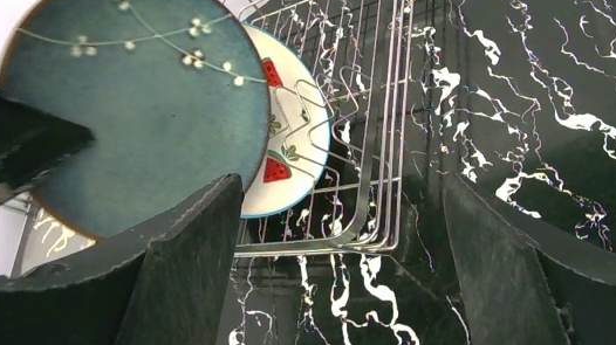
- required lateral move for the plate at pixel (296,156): Left.
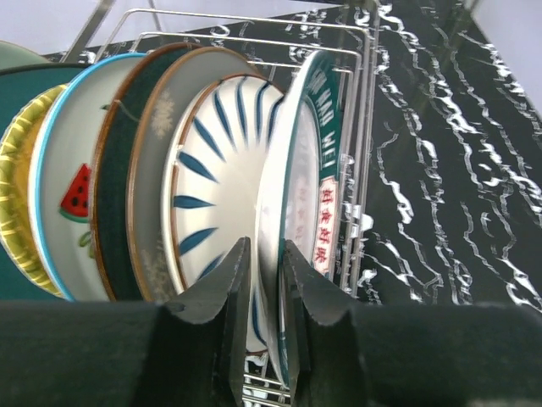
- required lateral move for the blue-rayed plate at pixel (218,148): Left.
